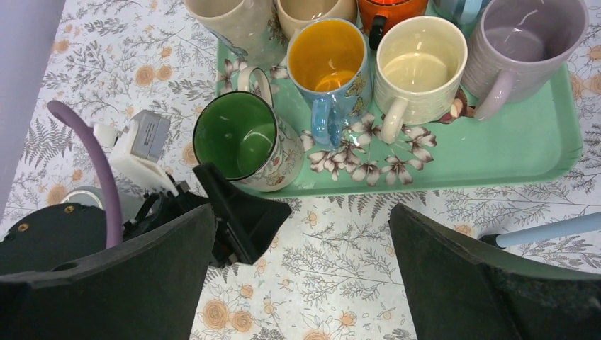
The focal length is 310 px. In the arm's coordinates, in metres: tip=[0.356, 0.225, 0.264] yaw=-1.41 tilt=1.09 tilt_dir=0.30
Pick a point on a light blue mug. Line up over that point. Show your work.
Light blue mug: at (328, 63)
Where the gripper would land: (357, 226)
Offset right in the picture ≈ -0.025 m
Offset up in the picture ≈ 0.205 m
Picture right, in the arm's axes = (cos(yaw), sin(yaw)) = (cos(-1.41), sin(-1.41)) = (0.160, -0.987)
Picture up, in the arm's axes = (-sin(yaw), cos(yaw)) = (0.987, 0.160)
Move = offset right * picture right + offset up * picture up = -0.025 * (0.160, -0.987) + 0.205 * (0.987, 0.160) = (0.198, 0.057) m
New position = tip + move = (0.356, 0.225) + (0.198, 0.057) = (0.554, 0.282) m
Length of the move = sqrt(0.198^2 + 0.057^2) = 0.206 m
Lined up to begin with (within 0.02 m)? 0.206 >= 0.02, so no
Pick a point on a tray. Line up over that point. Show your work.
Tray: at (520, 148)
Where the gripper would land: (357, 226)
Offset right in the picture ≈ 0.193 m
Offset up in the picture ≈ 0.087 m
Picture right, in the arm's axes = (cos(yaw), sin(yaw)) = (cos(-1.41), sin(-1.41)) = (0.160, -0.987)
Picture up, in the arm's axes = (-sin(yaw), cos(yaw)) = (0.987, 0.160)
Move = offset right * picture right + offset up * picture up = 0.193 * (0.160, -0.987) + 0.087 * (0.987, 0.160) = (0.117, -0.177) m
New position = tip + move = (0.356, 0.225) + (0.117, -0.177) = (0.473, 0.048) m
Length of the move = sqrt(0.117^2 + (-0.177)^2) = 0.212 m
Lined up to begin with (within 0.02 m)? 0.212 >= 0.02, so no
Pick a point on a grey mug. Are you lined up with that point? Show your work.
Grey mug: at (529, 33)
Where the gripper would land: (357, 226)
Offset right in the picture ≈ 0.209 m
Offset up in the picture ≈ 0.217 m
Picture right, in the arm's axes = (cos(yaw), sin(yaw)) = (cos(-1.41), sin(-1.41)) = (0.160, -0.987)
Picture up, in the arm's axes = (-sin(yaw), cos(yaw)) = (0.987, 0.160)
Move = offset right * picture right + offset up * picture up = 0.209 * (0.160, -0.987) + 0.217 * (0.987, 0.160) = (0.248, -0.172) m
New position = tip + move = (0.356, 0.225) + (0.248, -0.172) = (0.604, 0.053) m
Length of the move = sqrt(0.248^2 + (-0.172)^2) = 0.302 m
Lined up (within 0.02 m)? 0.302 >= 0.02, so no
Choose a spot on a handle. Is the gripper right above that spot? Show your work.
Handle: at (491, 103)
Where the gripper would land: (357, 226)
Offset right in the picture ≈ 0.148 m
Offset up in the picture ≈ 0.120 m
Picture right, in the arm's axes = (cos(yaw), sin(yaw)) = (cos(-1.41), sin(-1.41)) = (0.160, -0.987)
Picture up, in the arm's axes = (-sin(yaw), cos(yaw)) = (0.987, 0.160)
Move = offset right * picture right + offset up * picture up = 0.148 * (0.160, -0.987) + 0.120 * (0.987, 0.160) = (0.142, -0.127) m
New position = tip + move = (0.356, 0.225) + (0.142, -0.127) = (0.498, 0.098) m
Length of the move = sqrt(0.142^2 + (-0.127)^2) = 0.191 m
Lined up (within 0.02 m)? 0.191 >= 0.02, so no
